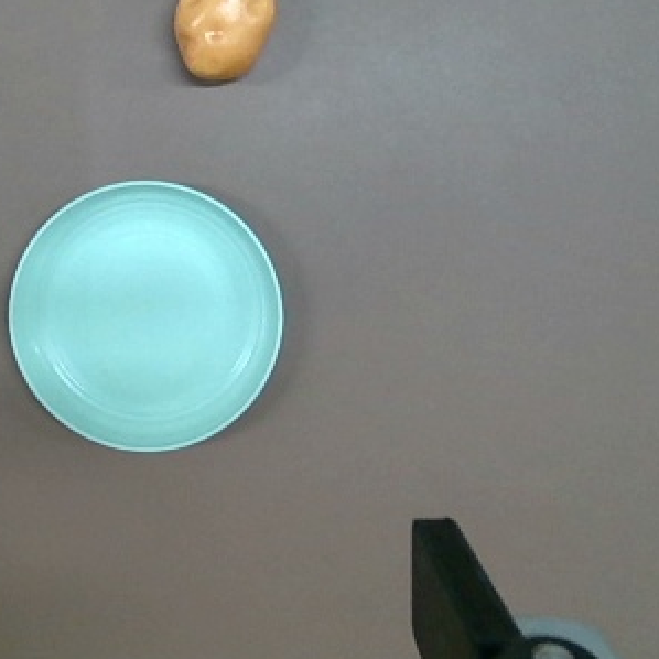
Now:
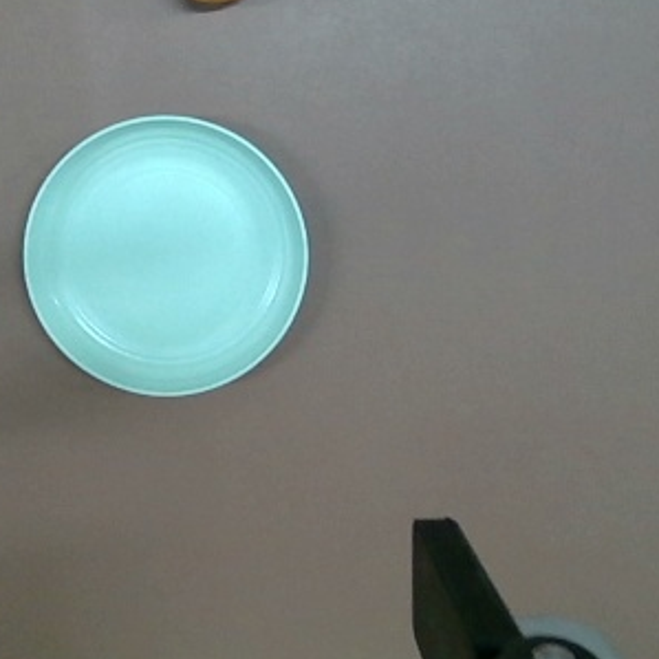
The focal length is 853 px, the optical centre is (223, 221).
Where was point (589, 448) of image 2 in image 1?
[543, 539]
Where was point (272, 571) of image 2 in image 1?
[222, 635]
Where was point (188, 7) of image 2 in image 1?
[189, 81]
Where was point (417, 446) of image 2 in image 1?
[375, 522]
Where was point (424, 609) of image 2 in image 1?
on the gripper
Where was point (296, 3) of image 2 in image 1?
[291, 86]
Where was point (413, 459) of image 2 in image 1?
[369, 535]
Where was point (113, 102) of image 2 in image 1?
[110, 163]
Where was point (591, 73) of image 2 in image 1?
[566, 176]
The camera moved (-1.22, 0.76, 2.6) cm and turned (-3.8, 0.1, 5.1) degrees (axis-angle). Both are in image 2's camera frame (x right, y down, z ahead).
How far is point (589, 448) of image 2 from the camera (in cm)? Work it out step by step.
Match in image 1: (543, 539)
Lens distortion: small
Without the rotation = (543, 539) rotated by (3.8, -0.1, -5.1) degrees = (559, 447)
Parallax in x = 559 − 589 = -30 px
Pixels from centre = 559 − 223 = 336 px
Depth = (focal length × move right − pixels from centre × move ahead) / parallax = (853 × (-1.22) − 336 × 2.6) / (-30) = (-1040.66 − 873.6) / (-30) = -1914.26 / (-30) = 63.8 cm
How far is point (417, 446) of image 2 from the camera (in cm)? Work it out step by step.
Match in image 1: (375, 522)
Lens distortion: small
Without the rotation = (375, 522) rotated by (3.8, -0.1, -5.1) degrees = (394, 446)
Parallax in x = 394 − 417 = -23 px
Pixels from centre = 394 − 223 = 171 px
Depth = (focal length × move right − pixels from centre × move ahead) / parallax = (853 × (-1.22) − 171 × 2.6) / (-23) = (-1040.66 − 444.6) / (-23) = -1485.26 / (-23) = 64.6 cm
